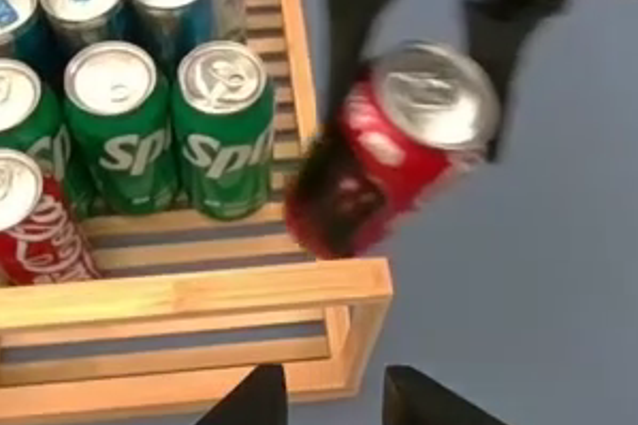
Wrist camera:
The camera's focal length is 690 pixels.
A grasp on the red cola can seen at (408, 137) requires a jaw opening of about 5 cm.
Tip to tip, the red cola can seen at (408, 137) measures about 11 cm.
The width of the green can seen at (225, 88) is 6 cm.
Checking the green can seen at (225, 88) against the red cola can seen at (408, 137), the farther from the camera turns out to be the green can.
